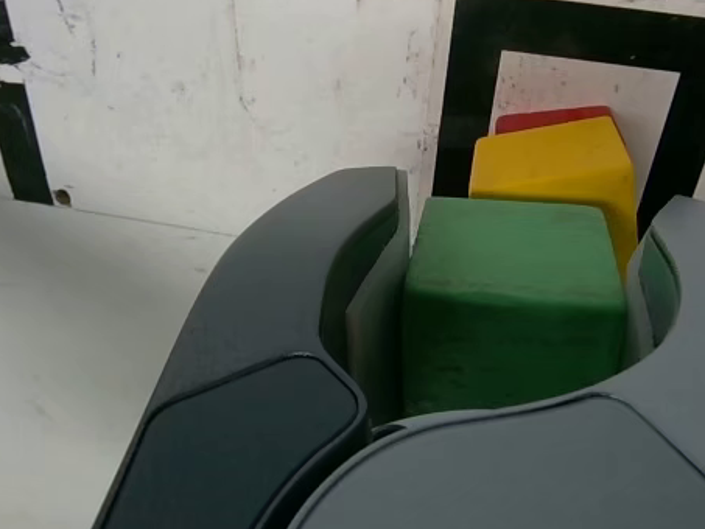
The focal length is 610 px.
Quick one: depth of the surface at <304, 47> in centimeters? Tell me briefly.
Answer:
Somewhere near 22.4cm.
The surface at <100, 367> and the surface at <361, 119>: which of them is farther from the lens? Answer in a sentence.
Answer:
I'd go with the surface at <100, 367>.
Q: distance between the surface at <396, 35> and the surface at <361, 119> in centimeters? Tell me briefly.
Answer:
3.4cm or so.
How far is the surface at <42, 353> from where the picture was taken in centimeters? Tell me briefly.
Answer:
Looks like 34.2cm.
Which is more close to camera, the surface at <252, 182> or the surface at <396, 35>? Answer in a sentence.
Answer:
That would be the surface at <396, 35>.
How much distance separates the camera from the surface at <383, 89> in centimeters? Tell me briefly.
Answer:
Maybe 22.5cm.
